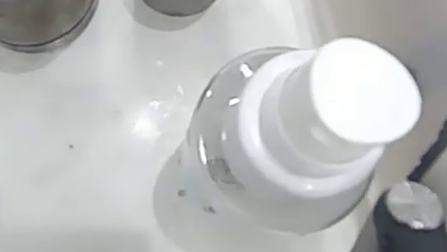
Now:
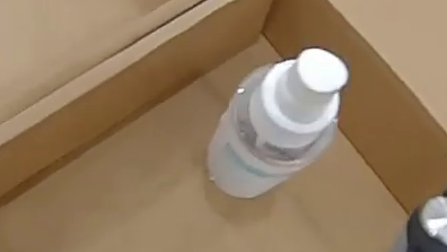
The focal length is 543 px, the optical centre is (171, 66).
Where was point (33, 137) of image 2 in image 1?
out of view
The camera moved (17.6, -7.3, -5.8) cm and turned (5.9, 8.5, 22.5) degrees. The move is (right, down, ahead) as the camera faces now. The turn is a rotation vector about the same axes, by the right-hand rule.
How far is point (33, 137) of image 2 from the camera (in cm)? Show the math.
Match in image 1: out of view, so can't triangulate
Depth by eye ≈ 23.8 cm
